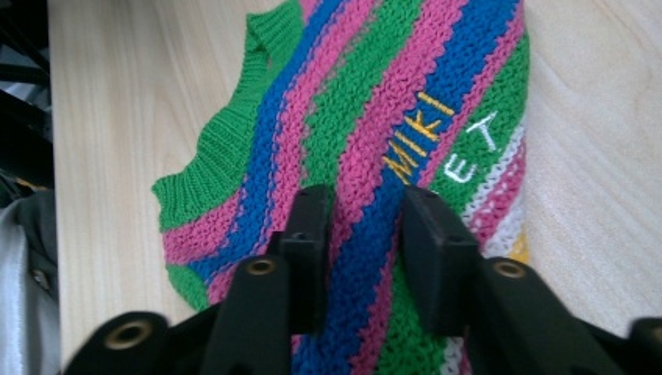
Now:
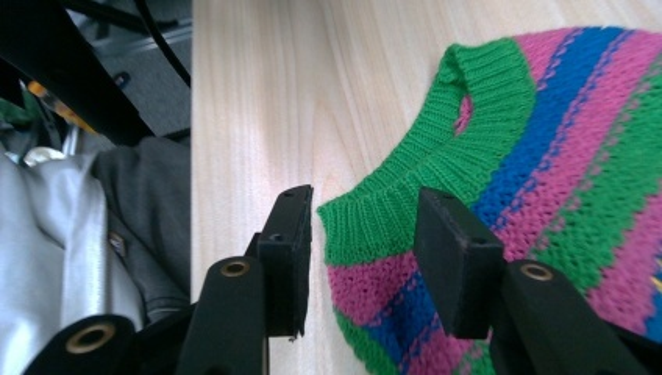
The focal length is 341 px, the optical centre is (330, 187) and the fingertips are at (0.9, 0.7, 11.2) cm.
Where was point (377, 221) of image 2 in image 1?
[198, 183]
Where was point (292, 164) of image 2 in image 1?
[138, 153]
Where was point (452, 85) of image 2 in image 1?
[259, 51]
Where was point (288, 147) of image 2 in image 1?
[134, 139]
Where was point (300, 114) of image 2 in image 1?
[143, 108]
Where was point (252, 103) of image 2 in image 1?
[103, 109]
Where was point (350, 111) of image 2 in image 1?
[183, 94]
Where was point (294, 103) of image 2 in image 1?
[137, 100]
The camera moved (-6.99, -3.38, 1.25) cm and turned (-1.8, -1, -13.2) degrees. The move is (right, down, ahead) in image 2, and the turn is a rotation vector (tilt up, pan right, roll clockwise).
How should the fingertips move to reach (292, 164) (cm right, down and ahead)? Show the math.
Same point in image 1: (138, 153)
Lens distortion: small
With the camera's turn undone = (138, 153) rotated by (1.8, 1, 13.2) degrees = (159, 100)
Disparity in x = 159 − 292 = -133 px
Pixels from centre = 159 − 330 = -171 px
Depth = (focal length × move right − pixels from centre × move ahead) / disparity = (341 × (-6.99) − (-171) × 1.25) / (-133) = (-2383.59 − (-213.75)) / (-133) = -2169.84 / (-133) = 16.3 cm
Right of the camera = (x − centre x) × depth / focal length = (292 − 330) × 16.3 / 341 = -1.8 cm
Down from the camera = (y − centre y) × depth / focal length = (164 − 187) × 16.3 / 341 = -1.1 cm
From the fingertips = (right, down, depth) − fingertips = (-1.8, -1.1, 16.3) − (0.9, 0.7, 11.2) = (-2.7, -1.8, 5.1) cm
Between the fingers? no
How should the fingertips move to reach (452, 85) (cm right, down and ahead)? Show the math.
Same point in image 1: (259, 51)
Lens distortion: small
With the camera's turn undone = (259, 51) rotated by (1.8, 1, 13.2) degrees = (299, 27)
Disparity in x = 299 − 452 = -153 px
Pixels from centre = 299 − 330 = -31 px
Depth = (focal length × move right − pixels from centre × move ahead) / disparity = (341 × (-6.99) − (-31) × 1.25) / (-153) = (-2383.59 − (-38.75)) / (-153) = -2344.84 / (-153) = 15.3 cm
Right of the camera = (x − centre x) × depth / focal length = (452 − 330) × 15.3 / 341 = 5.5 cm
Down from the camera = (y − centre y) × depth / focal length = (85 − 187) × 15.3 / 341 = -4.6 cm
From the fingertips = (right, down, depth) − fingertips = (5.5, -4.6, 15.3) − (0.9, 0.7, 11.2) = (4.6, -5.3, 4.1) cm
Between the fingers? no
